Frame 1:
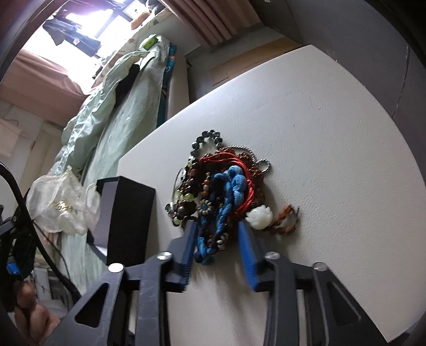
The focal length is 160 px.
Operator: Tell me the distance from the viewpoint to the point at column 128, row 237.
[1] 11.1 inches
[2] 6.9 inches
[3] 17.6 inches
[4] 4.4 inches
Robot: 2
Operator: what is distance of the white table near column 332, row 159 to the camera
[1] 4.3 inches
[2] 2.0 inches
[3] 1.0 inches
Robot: 1
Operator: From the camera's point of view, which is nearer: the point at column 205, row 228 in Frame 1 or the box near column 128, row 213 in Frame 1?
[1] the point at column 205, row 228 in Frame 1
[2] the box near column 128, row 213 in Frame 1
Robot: 1
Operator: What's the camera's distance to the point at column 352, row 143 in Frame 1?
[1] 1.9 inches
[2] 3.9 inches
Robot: 2
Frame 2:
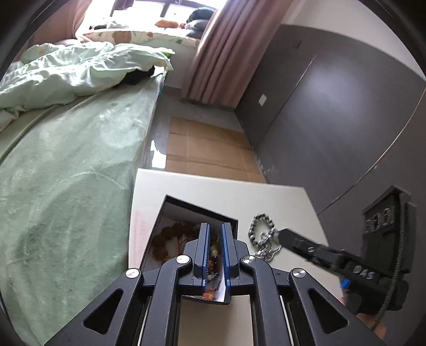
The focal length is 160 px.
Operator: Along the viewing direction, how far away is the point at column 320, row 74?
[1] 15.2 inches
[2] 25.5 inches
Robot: 2
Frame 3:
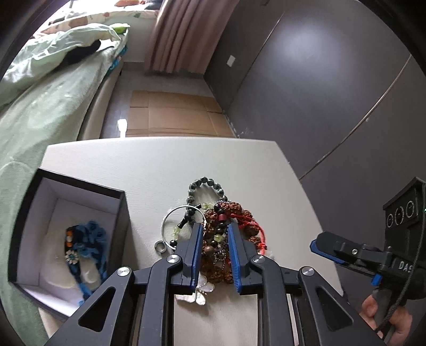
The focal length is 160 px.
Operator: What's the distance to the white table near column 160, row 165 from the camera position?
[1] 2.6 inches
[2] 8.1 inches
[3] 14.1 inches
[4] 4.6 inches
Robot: 2
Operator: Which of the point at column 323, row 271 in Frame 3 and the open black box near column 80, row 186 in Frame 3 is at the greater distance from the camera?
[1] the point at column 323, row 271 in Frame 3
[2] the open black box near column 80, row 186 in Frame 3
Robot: 1
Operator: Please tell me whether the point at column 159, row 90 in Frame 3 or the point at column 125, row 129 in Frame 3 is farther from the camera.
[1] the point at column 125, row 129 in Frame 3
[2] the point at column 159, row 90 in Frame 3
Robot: 2
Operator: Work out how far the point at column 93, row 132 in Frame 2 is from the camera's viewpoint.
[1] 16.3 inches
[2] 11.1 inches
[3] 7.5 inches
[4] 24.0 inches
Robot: 2
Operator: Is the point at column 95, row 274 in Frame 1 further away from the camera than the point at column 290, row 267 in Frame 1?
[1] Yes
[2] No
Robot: 1
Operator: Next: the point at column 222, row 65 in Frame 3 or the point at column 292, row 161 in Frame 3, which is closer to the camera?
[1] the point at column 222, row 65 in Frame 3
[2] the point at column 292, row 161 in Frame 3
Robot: 2
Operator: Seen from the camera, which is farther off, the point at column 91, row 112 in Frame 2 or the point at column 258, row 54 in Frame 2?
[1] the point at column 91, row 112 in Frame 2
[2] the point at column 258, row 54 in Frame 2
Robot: 2
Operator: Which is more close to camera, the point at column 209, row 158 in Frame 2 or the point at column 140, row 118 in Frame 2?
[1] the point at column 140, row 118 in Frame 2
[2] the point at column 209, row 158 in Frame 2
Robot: 1
